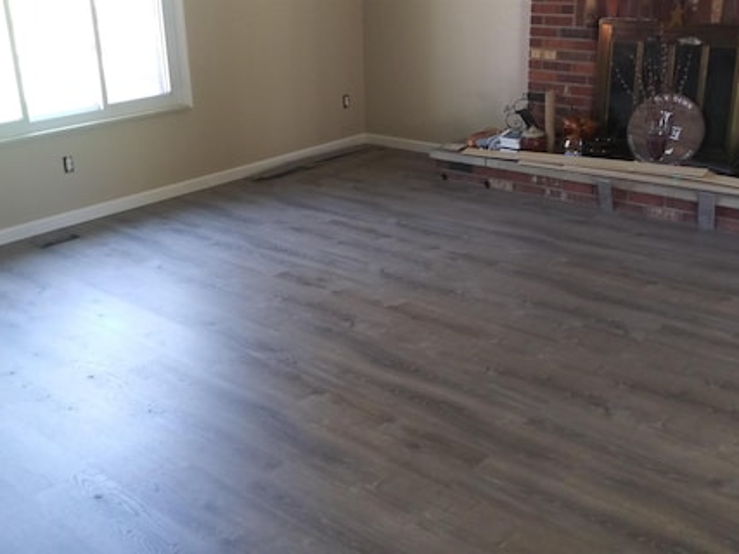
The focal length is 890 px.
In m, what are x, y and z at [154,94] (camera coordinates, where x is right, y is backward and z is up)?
(-1.31, -5.37, 1.11)

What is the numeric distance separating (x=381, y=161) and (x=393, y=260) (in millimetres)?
2047

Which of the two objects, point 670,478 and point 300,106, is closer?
point 670,478

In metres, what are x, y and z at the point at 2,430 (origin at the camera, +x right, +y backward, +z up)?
(-1.23, -2.95, -0.51)

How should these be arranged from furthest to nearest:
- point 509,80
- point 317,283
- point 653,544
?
point 509,80
point 317,283
point 653,544

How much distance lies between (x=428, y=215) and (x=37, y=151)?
2.20 m

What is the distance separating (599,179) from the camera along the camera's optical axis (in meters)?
5.01

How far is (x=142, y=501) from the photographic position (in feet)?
8.35

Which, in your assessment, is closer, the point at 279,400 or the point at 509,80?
the point at 279,400

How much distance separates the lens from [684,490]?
2.54 metres

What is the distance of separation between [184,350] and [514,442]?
1384 mm

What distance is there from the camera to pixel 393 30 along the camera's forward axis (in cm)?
645

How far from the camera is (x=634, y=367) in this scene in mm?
3255

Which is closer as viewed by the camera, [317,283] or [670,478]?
[670,478]

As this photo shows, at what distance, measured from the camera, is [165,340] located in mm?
3574

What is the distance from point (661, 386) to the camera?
312 cm

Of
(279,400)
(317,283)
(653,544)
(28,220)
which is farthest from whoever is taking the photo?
(28,220)

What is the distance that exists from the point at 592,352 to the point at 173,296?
1858mm

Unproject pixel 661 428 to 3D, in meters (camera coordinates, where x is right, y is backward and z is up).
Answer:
(0.93, -2.86, -0.48)

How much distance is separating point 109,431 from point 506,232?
2542 mm

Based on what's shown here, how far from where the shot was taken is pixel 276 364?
11.0 feet

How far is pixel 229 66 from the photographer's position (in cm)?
571

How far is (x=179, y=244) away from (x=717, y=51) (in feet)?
10.1
